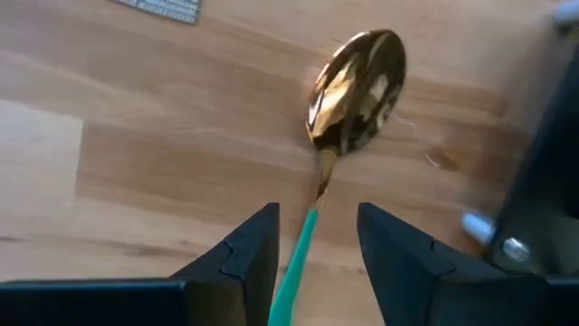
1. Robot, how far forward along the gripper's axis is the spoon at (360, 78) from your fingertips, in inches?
about 0.9 in
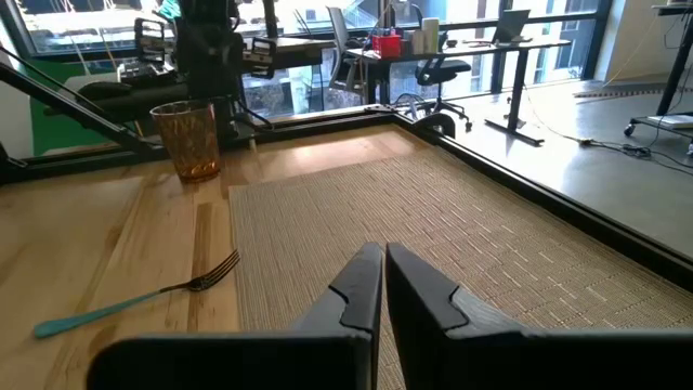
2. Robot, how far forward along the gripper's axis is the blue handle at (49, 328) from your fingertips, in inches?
about 5.5 in
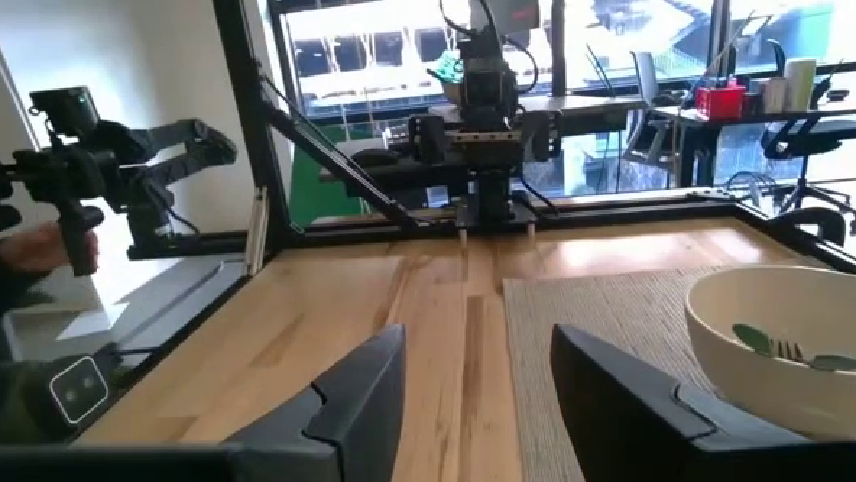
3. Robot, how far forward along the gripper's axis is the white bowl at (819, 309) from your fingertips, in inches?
about 8.9 in
